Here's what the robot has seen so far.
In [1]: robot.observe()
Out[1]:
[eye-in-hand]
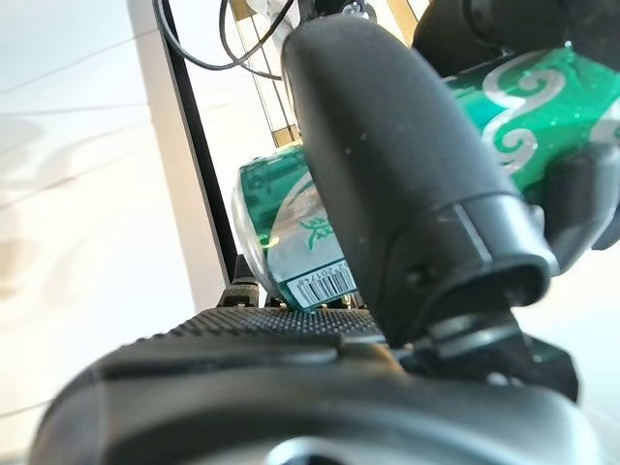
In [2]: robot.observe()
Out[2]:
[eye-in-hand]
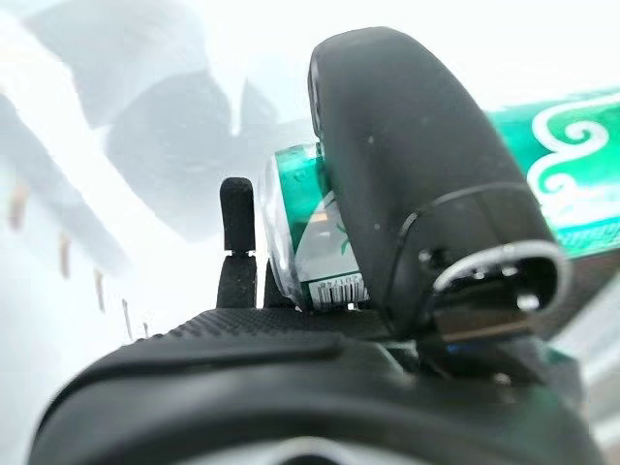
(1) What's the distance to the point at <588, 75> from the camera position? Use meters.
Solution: Estimated at 0.170 m.
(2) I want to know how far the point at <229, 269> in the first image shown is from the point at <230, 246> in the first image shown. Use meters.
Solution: The distance is about 0.026 m.
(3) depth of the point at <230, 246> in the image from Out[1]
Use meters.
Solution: The camera is 0.329 m from the point at <230, 246> in the image from Out[1].
